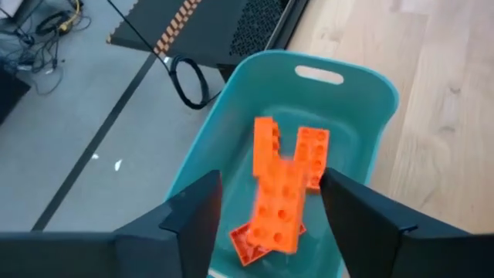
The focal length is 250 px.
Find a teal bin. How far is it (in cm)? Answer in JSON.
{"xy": [350, 107], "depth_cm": 25.0}
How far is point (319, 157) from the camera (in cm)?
23.4
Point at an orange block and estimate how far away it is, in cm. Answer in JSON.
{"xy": [312, 137], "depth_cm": 24.4}
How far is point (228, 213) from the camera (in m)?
0.255
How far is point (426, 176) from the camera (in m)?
0.234
